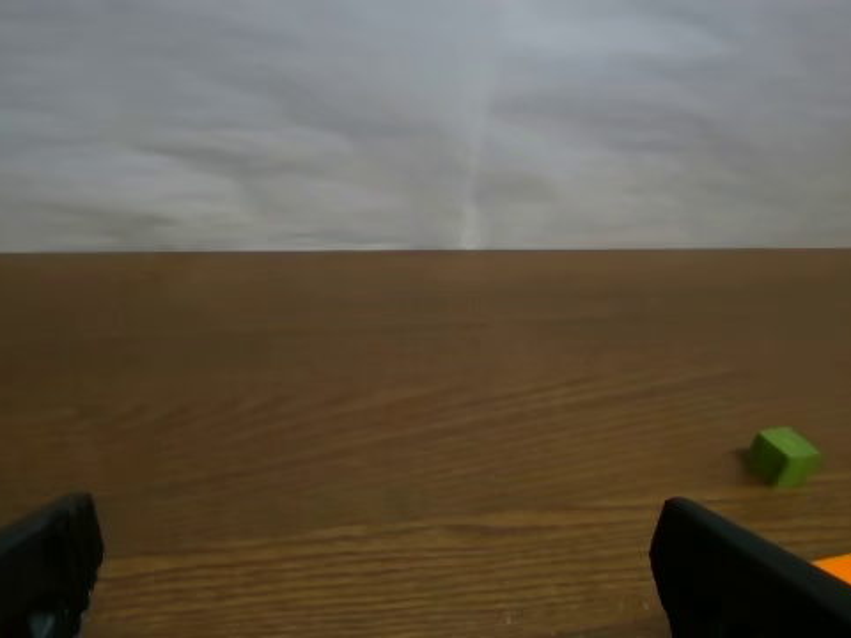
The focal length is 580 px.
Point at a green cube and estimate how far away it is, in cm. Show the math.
Location: (780, 456)
Endpoints: (762, 482), (799, 434)
Size in pixels = √((799 − 762)² + (482 − 434)²) = 61 px
True size ≈ 4.0 cm
Depth = focal length × true size / size in pixels = 580 × 4.0 / 61 = 38.0 cm
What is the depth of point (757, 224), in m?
0.75
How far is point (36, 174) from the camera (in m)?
0.56
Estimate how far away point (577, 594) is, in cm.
28.9
